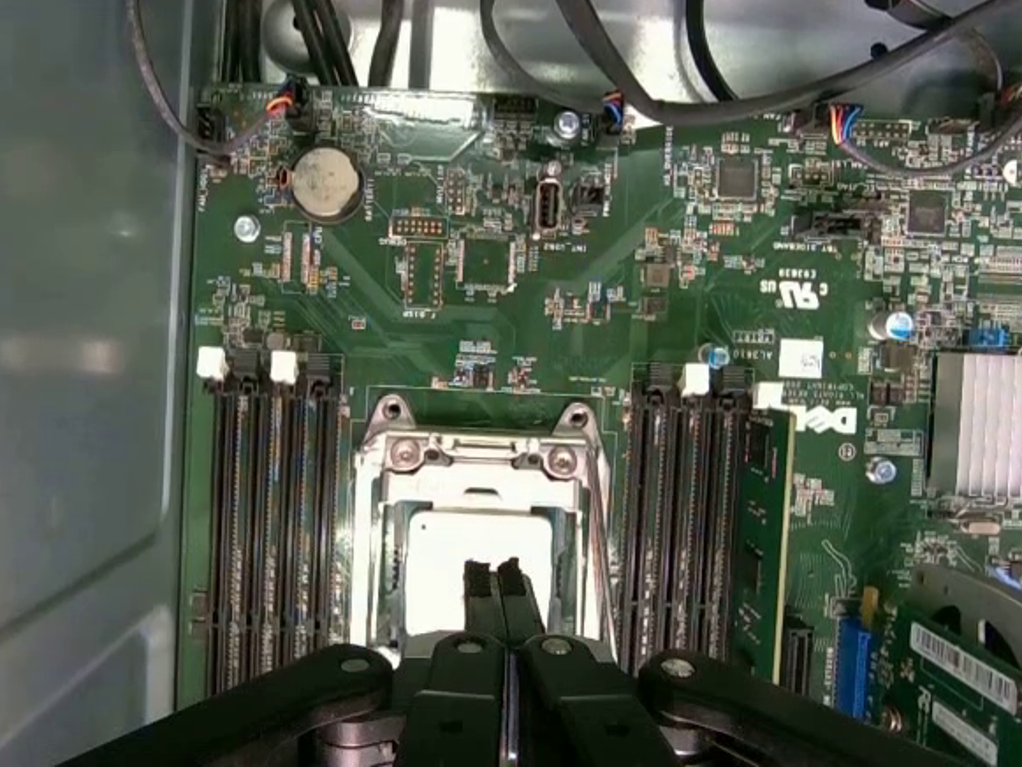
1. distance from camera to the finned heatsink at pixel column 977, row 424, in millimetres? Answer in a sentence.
Measured from the camera, the finned heatsink at pixel column 977, row 424 is 203 mm away.
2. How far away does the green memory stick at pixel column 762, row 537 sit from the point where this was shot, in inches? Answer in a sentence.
Measured from the camera, the green memory stick at pixel column 762, row 537 is 7.5 in away.
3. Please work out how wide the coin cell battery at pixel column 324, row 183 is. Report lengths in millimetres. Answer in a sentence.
The breadth of the coin cell battery at pixel column 324, row 183 is about 20 mm.
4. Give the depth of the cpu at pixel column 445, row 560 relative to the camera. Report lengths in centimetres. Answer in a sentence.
Looking through the camera, the cpu at pixel column 445, row 560 is about 20.5 cm away.
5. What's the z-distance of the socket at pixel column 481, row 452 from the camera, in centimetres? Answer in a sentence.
The socket at pixel column 481, row 452 appears at a camera distance of 20.8 cm.
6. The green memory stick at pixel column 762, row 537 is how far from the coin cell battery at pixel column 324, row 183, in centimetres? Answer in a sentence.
distance from the coin cell battery at pixel column 324, row 183 to the green memory stick at pixel column 762, row 537 is roughly 16.0 cm
